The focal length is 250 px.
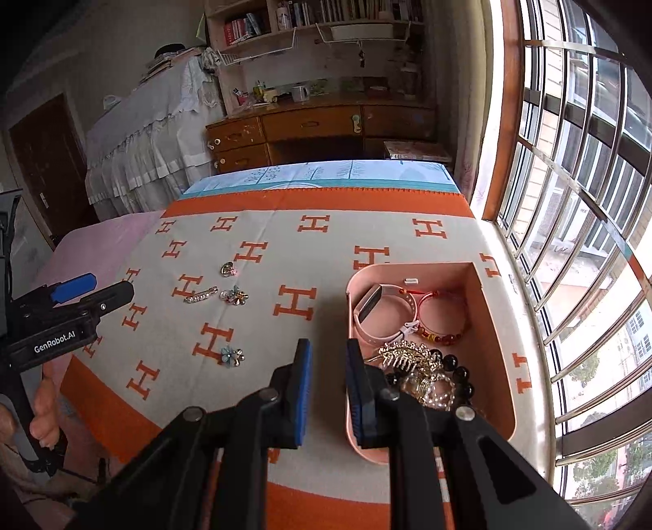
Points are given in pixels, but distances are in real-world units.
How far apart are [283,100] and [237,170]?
0.52 meters

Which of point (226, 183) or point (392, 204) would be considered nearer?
point (392, 204)

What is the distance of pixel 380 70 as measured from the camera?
1.09 metres

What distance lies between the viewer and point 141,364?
24.0 cm

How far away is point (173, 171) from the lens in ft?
3.85

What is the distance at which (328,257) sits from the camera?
0.32 meters

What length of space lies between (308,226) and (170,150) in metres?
1.31

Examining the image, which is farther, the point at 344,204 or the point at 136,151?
the point at 136,151

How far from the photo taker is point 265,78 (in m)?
1.21

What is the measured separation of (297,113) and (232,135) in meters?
0.38

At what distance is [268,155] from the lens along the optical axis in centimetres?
116.8

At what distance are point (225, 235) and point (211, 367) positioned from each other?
0.770 feet

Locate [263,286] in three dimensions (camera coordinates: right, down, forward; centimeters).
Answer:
(-7.8, 0.7, 30.1)

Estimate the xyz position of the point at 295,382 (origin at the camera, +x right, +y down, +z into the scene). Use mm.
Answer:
(-12, 37, 85)

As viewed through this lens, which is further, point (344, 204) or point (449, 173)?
point (449, 173)

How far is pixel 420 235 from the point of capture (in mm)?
330

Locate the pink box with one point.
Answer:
[489, 325]

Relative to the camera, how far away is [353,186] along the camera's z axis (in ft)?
1.48
